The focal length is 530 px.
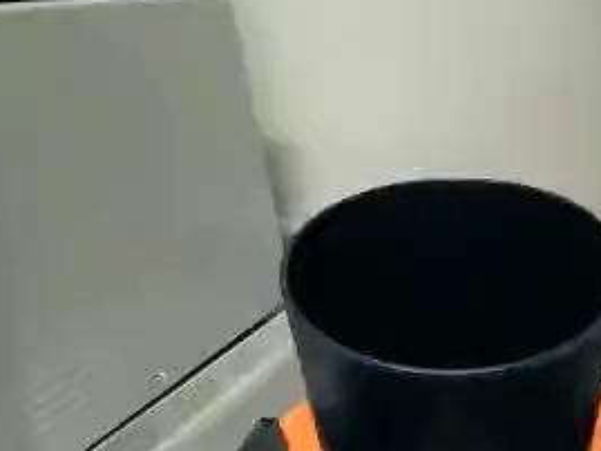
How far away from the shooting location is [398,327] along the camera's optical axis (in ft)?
0.498

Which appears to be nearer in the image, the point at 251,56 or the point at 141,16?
the point at 141,16

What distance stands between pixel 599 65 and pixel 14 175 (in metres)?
0.410

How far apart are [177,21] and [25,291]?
22.6 centimetres

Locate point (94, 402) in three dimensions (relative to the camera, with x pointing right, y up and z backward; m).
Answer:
(-0.147, -0.133, -0.437)

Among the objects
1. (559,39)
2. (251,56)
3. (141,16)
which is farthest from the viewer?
(251,56)

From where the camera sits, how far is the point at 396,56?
0.502 metres

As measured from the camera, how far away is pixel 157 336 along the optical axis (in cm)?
47.3

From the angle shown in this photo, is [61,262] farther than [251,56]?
No

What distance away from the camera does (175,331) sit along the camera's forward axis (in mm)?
485

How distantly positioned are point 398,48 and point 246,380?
13.39 inches

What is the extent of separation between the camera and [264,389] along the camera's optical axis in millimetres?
534

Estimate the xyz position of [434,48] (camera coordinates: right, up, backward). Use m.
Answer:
(0.117, 0.156, -0.476)

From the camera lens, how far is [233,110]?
516 mm

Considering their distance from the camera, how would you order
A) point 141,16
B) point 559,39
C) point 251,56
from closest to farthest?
point 559,39
point 141,16
point 251,56

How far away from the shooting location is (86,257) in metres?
0.425

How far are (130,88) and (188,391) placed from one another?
24.0cm

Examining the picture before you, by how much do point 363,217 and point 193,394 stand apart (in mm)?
388

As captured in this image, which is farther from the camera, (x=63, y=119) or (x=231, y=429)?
(x=231, y=429)

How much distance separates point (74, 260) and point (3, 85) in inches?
4.44

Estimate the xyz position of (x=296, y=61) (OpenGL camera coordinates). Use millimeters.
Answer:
(0, 160, -572)

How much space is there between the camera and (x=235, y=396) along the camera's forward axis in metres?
0.517

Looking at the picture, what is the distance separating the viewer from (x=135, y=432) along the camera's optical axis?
454 mm
